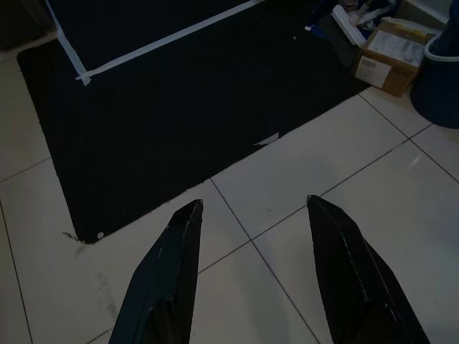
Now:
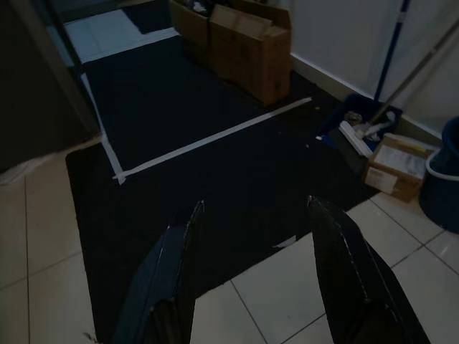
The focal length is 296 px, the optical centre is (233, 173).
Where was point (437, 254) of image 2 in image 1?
[422, 148]
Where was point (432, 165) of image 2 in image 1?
[431, 50]
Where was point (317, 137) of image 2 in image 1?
[306, 27]
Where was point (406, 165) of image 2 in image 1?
[402, 52]
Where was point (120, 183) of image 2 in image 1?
[85, 84]
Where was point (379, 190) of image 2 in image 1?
[369, 85]
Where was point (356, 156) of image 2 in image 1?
[348, 46]
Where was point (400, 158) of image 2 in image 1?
[397, 45]
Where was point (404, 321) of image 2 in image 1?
on the gripper
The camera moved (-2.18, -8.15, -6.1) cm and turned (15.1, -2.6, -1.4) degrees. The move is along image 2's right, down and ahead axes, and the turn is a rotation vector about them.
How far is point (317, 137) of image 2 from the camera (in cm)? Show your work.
Match in image 1: (306, 27)
Lens distortion: small
Without the rotation = (306, 27) rotated by (-15.1, 2.6, 1.4) degrees = (316, 115)
Shift in y = 115 - 137 = -22 px
Pixels from centre = 115 - 173 = -58 px
Depth = (focal length × move down - pixels from centre × move ahead) / shift = (296 × (-8.15) - (-58) × (-6.1)) / (-22) = (-2412.4 - 353.8) / (-22) = -2766.2 / (-22) = 125.7 cm
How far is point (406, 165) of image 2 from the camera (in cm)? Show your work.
Match in image 1: (402, 52)
Lens distortion: small
Without the rotation = (402, 52) rotated by (-15.1, 2.6, 1.4) degrees = (410, 138)
Shift in y = 138 - 165 = -27 px
Pixels from centre = 138 - 173 = -35 px
Depth = (focal length × move down - pixels from centre × move ahead) / shift = (296 × (-8.15) - (-35) × (-6.1)) / (-27) = (-2412.4 - 213.5) / (-27) = -2625.9 / (-27) = 97.3 cm
